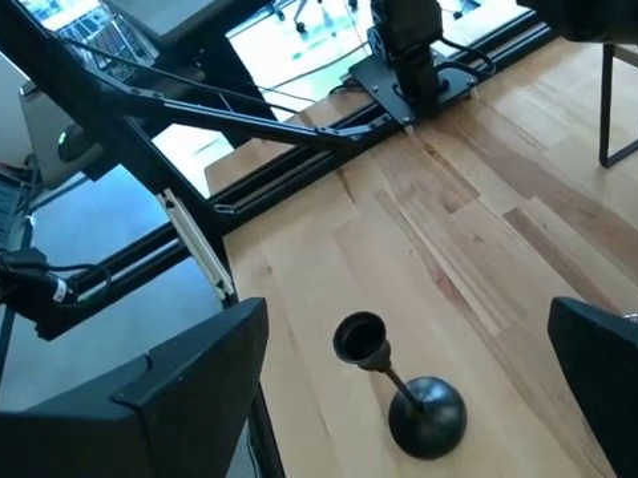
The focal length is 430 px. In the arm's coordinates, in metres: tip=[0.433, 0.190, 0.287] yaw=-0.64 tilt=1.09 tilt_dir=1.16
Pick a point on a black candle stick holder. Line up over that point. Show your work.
Black candle stick holder: pixel (428, 405)
Spot straight below the gripper: below the picture
Gap right in the picture ≈ -0.079 m
Gap up in the picture ≈ 0.064 m
Picture right, in the arm's axes = (cos(yaw), sin(yaw)) = (cos(-0.64), sin(-0.64)) = (0.802, -0.597)
Picture up, in the arm's axes = (-sin(yaw), cos(yaw)) = (0.597, 0.802)
Move = gap right · picture right + gap up · picture up = -0.079 · (0.802, -0.597) + 0.064 · (0.597, 0.802) = (-0.025, 0.098) m
New position = tip + move = (0.433, 0.190) + (-0.025, 0.098) = (0.408, 0.288) m
Distance to move = √((-0.025)² + 0.098²) = 0.101 m
Lined up already (within 0.02 m)? 0.101 ≥ 0.02, so no
